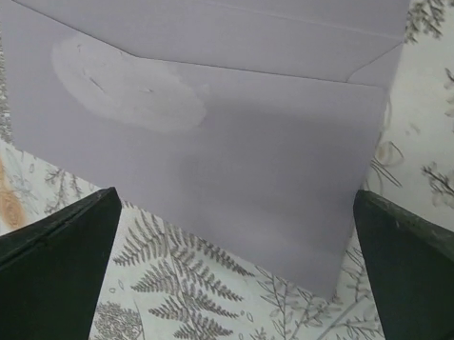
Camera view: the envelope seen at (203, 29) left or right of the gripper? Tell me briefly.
Going by the photo, left.
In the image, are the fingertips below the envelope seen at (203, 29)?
Yes.
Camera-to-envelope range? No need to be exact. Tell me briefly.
That's 6 inches.
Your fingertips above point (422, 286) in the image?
Yes.
